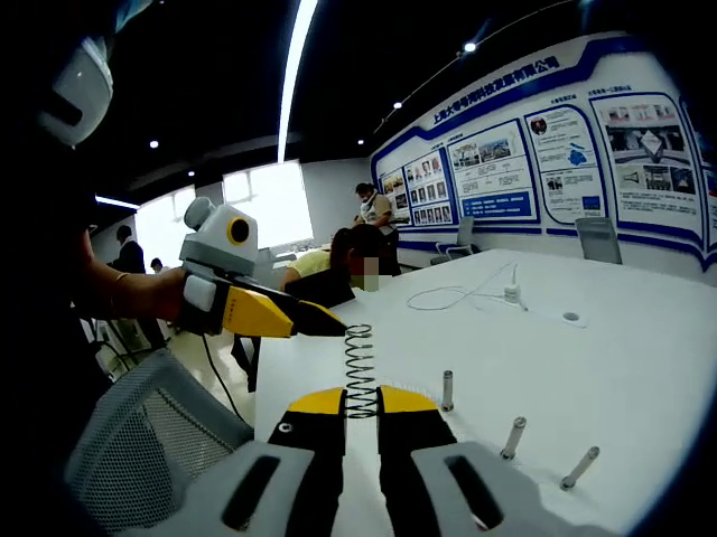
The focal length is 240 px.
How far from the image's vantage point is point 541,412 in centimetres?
18.3

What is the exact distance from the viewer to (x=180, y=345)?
2.489 metres

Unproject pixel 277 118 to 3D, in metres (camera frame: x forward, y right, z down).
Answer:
(2.752, -1.266, -2.364)

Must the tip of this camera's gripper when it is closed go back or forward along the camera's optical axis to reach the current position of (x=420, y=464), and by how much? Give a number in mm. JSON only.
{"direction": "back", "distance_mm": 73}

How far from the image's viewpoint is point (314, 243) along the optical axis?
4.563 m

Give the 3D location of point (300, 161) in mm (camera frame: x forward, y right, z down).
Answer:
(4286, -1259, -2355)

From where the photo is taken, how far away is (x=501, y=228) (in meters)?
2.226

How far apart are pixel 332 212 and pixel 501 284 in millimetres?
4325

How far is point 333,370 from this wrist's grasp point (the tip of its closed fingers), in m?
0.283

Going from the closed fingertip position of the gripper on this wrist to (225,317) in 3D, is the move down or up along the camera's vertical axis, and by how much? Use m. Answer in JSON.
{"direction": "up", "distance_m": 0.035}

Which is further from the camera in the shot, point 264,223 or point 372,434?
point 264,223

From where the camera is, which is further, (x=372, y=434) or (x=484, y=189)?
(x=484, y=189)

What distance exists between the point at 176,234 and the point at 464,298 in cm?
514.3

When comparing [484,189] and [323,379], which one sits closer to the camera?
[323,379]

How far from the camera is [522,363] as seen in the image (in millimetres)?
283

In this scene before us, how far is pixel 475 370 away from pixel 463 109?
294.4 cm

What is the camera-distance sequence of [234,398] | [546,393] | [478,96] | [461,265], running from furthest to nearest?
[478,96], [234,398], [461,265], [546,393]

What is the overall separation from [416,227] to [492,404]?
12.419 feet

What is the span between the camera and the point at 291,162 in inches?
167.08

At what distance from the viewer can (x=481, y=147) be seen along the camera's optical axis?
2.094 meters

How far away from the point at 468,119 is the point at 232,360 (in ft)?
12.107

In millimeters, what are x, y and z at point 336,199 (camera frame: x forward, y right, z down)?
(4609, -528, -1578)

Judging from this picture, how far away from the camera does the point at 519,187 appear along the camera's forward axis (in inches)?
72.26

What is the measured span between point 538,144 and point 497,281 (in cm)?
185.8

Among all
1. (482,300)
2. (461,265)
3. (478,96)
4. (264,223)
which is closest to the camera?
(482,300)

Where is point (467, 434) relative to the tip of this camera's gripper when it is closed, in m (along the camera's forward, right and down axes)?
(0.073, 0.112, 0.112)

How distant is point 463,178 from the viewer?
252.8cm
